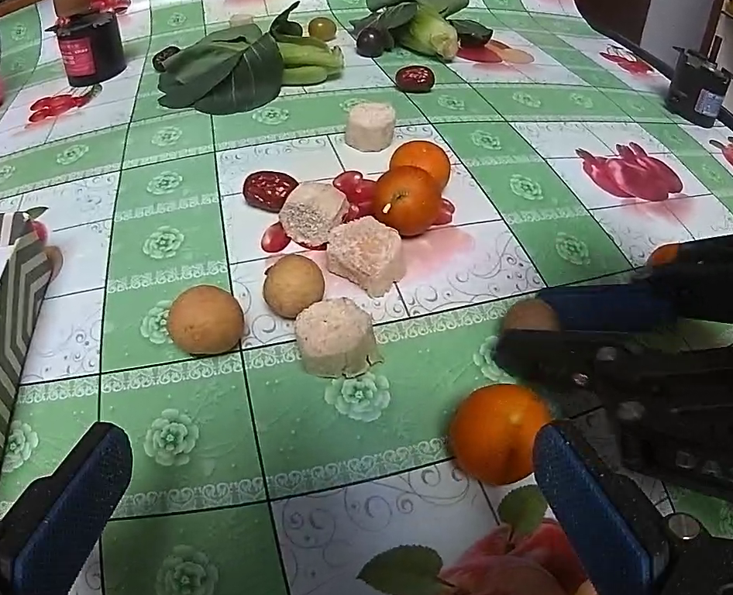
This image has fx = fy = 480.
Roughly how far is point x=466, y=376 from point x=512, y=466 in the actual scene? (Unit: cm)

Just about 4.7 cm.

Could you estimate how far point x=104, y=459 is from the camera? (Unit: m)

0.090 m or so.

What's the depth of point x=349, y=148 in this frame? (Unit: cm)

The depth is 26.5 cm.

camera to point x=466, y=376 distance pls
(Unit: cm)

About 17.4 cm from the camera.

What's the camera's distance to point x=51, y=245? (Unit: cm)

The camera is 20.5 cm from point x=51, y=245.

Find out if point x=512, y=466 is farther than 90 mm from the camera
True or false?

true

